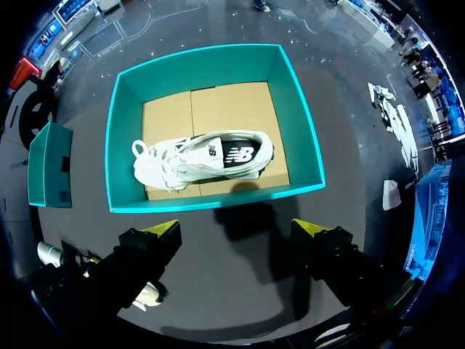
Can I get the width of the white shoe at (203, 155)? (Unit: inches) -> Approximately 3.0 inches
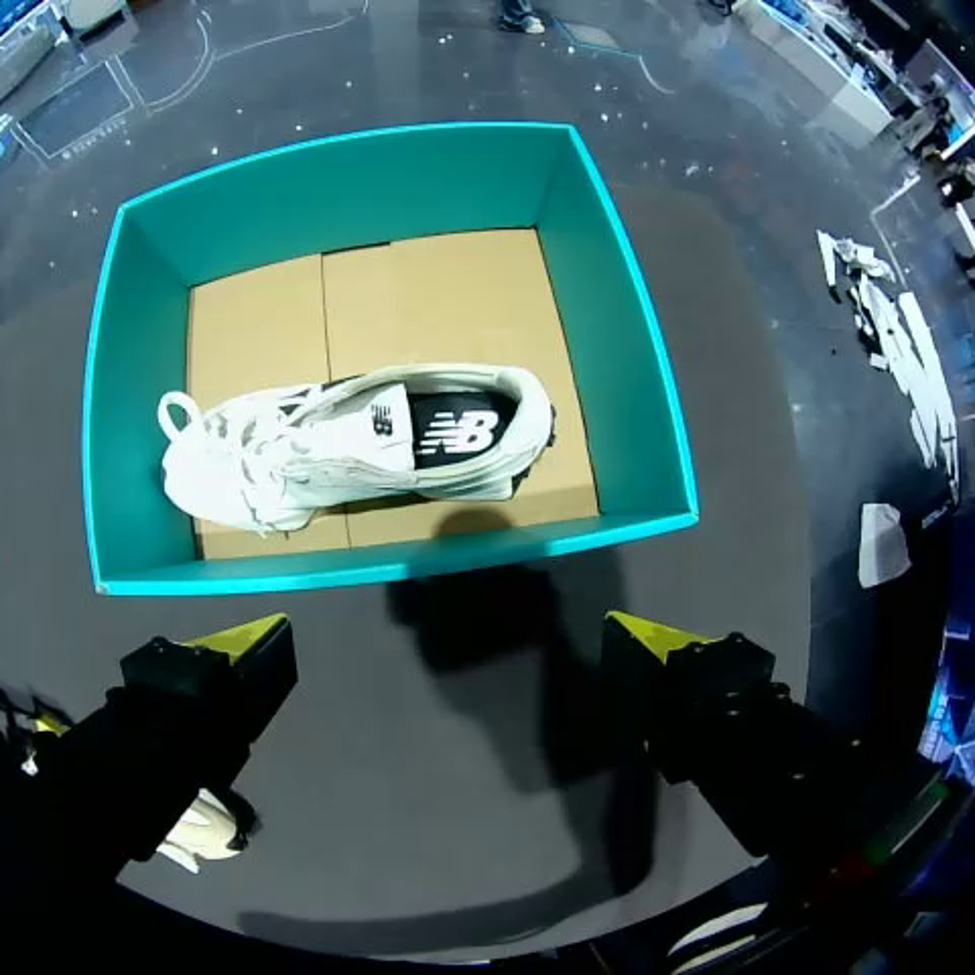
Can I get the width of the white sneaker at (358, 435)? (Unit: inches) -> Approximately 2.9 inches
